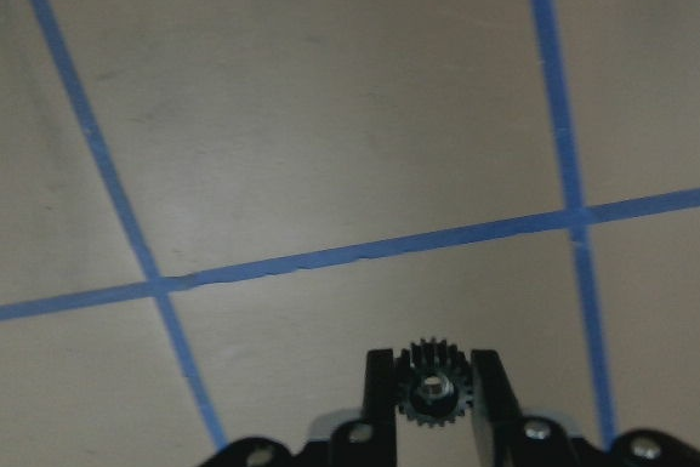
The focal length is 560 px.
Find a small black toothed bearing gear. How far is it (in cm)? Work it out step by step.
Pixel: (432, 370)
Edges: (432, 339), (436, 425)
Size in pixels = √((436 − 432)² + (425 − 339)²) = 86 px
Physical size ≈ 2.3 cm
Distance = focal length × physical size ÷ size in pixels = 560 × 2.3 ÷ 86 = 15.0 cm
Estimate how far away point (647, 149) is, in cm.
27.9
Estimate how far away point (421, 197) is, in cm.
29.7
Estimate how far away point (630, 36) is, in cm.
26.2
